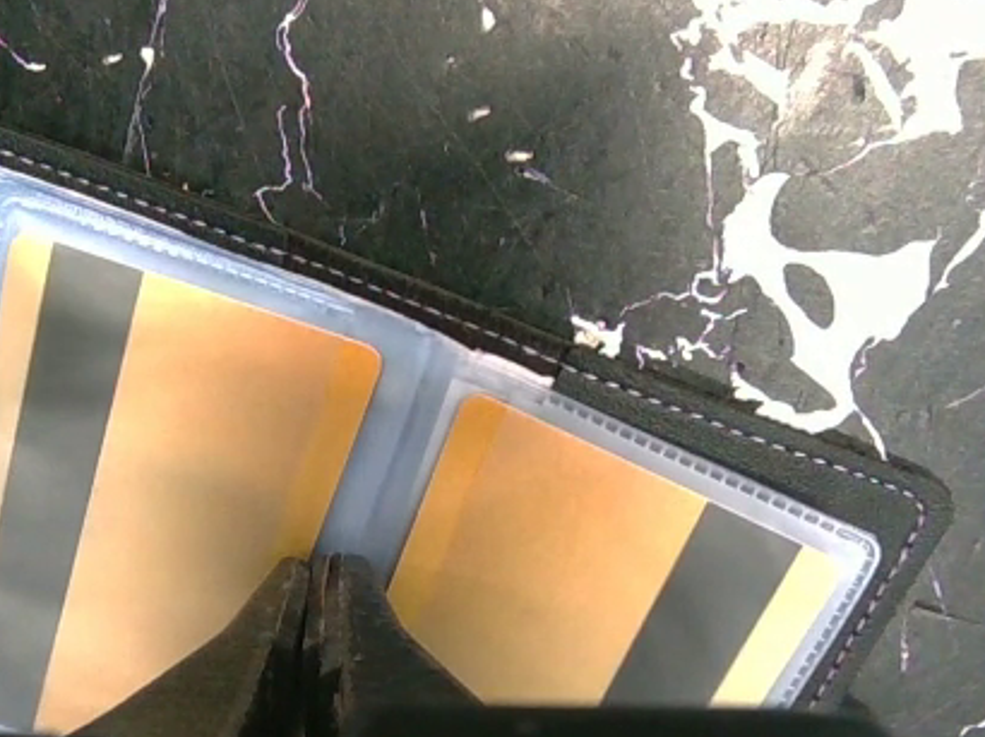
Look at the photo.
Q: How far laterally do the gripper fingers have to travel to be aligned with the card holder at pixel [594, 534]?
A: For the card holder at pixel [594, 534]: 4.1 centimeters right.
